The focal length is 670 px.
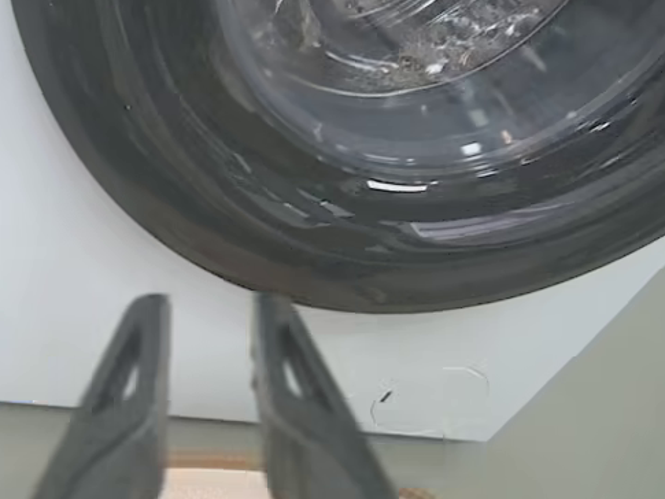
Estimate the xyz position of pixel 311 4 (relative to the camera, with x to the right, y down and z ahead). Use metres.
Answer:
(-0.013, -0.142, 0.384)

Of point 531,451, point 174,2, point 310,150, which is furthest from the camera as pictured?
point 531,451

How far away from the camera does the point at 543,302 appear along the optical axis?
590 millimetres

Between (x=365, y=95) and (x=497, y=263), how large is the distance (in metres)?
0.143

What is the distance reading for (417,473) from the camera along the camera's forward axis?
26.35 inches

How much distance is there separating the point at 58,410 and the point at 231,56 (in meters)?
0.365

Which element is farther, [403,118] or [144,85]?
[403,118]

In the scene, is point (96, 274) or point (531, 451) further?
point (531, 451)

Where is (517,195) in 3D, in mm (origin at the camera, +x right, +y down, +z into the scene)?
(114, -35, 448)

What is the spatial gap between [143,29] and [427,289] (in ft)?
0.843

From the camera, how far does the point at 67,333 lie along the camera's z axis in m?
0.482

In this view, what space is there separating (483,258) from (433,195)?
0.058 meters

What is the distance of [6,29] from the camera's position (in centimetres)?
31.5

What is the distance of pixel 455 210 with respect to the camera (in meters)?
0.444

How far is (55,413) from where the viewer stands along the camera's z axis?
0.554 meters

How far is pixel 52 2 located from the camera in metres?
0.288

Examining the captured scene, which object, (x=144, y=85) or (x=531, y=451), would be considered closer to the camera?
(x=144, y=85)

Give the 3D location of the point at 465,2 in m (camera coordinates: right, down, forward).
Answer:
(0.081, -0.154, 0.427)

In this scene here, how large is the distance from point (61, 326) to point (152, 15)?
263 mm

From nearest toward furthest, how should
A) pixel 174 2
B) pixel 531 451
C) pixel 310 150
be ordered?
pixel 174 2 < pixel 310 150 < pixel 531 451

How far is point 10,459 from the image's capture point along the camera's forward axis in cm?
51.5

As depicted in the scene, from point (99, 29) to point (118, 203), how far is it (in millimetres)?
108

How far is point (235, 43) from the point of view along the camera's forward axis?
0.353 metres
